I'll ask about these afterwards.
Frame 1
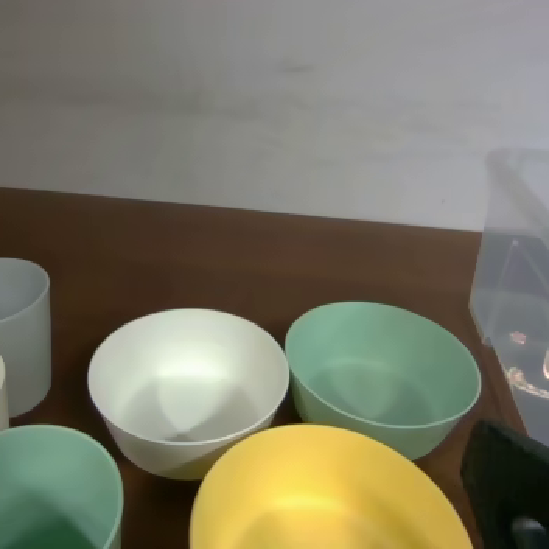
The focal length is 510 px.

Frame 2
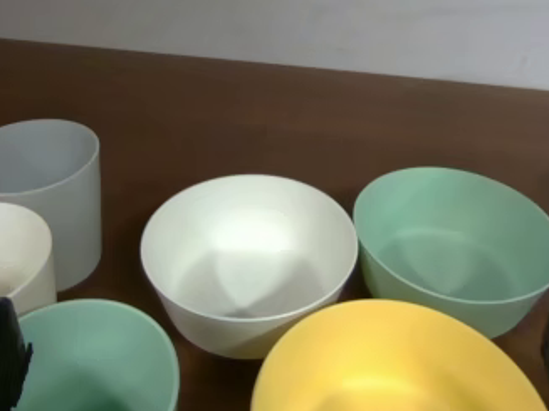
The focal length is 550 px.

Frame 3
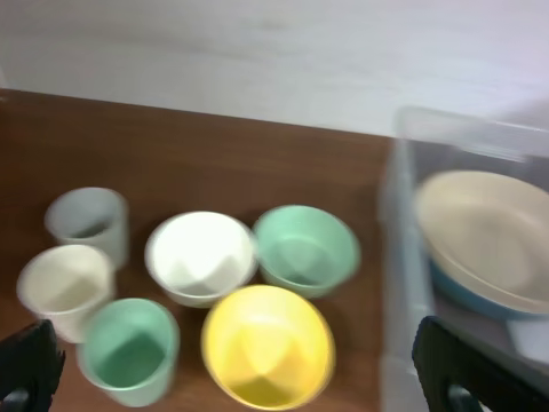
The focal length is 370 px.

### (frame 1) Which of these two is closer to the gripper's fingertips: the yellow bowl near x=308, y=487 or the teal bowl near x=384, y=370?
yellow bowl

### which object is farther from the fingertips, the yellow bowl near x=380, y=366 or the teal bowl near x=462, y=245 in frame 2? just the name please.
teal bowl

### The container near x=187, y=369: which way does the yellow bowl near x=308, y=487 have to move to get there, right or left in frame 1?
left

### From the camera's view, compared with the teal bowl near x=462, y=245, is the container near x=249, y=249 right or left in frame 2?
left

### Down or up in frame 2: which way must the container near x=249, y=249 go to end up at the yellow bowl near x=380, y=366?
down

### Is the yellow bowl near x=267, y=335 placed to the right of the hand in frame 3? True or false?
true

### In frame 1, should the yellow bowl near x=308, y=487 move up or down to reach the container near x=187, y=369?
up

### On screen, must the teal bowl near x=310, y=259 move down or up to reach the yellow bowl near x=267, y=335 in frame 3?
down

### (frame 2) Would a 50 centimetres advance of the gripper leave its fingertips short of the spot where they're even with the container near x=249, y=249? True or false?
false

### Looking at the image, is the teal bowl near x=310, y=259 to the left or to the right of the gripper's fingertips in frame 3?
right

